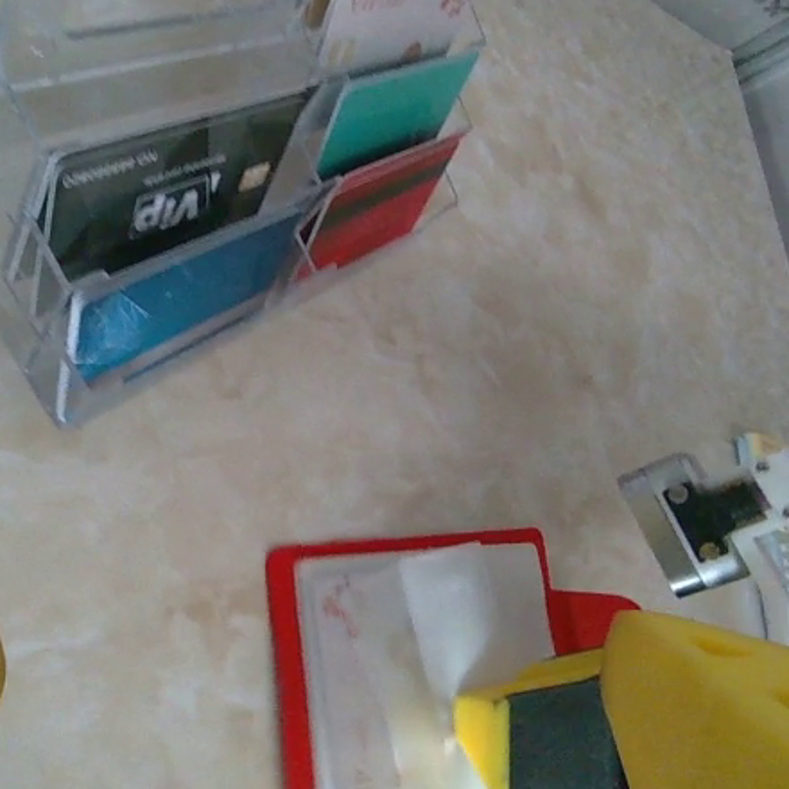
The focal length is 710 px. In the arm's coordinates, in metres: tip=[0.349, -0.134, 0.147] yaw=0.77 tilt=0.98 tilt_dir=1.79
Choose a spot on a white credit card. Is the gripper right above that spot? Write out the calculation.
White credit card: at (402, 11)
Where the gripper would land: (4, 633)
Gap right in the image ≈ 0.075 m
Gap up in the image ≈ 0.198 m
Image right, in the arm's axes = (cos(yaw), sin(yaw)) = (cos(0.77), sin(0.77)) = (0.718, 0.696)
Image up, in the arm's axes = (-sin(yaw), cos(yaw)) = (-0.696, 0.718)
Move = gap right × image right + gap up × image up = 0.075 × (0.718, 0.696) + 0.198 × (-0.696, 0.718) = (-0.084, 0.194) m
Target = tip + move = (0.349, -0.134) + (-0.084, 0.194) = (0.265, 0.060) m
Length of the move = √((-0.084)² + 0.194²) = 0.211 m
Lined up (within 0.02 m)? 0.211 ≥ 0.02, so no
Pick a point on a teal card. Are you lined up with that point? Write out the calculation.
Teal card: at (390, 112)
Where the gripper would land: (4, 633)
Gap right in the image ≈ 0.089 m
Gap up in the image ≈ 0.178 m
Image right, in the arm's axes = (cos(yaw), sin(yaw)) = (cos(0.77), sin(0.77)) = (0.718, 0.696)
Image up, in the arm's axes = (-sin(yaw), cos(yaw)) = (-0.696, 0.718)
Move = gap right × image right + gap up × image up = 0.089 × (0.718, 0.696) + 0.178 × (-0.696, 0.718) = (-0.060, 0.190) m
Target = tip + move = (0.349, -0.134) + (-0.060, 0.190) = (0.289, 0.056) m
Length of the move = √((-0.060)² + 0.190²) = 0.199 m
Lined up (within 0.02 m)? 0.199 ≥ 0.02, so no
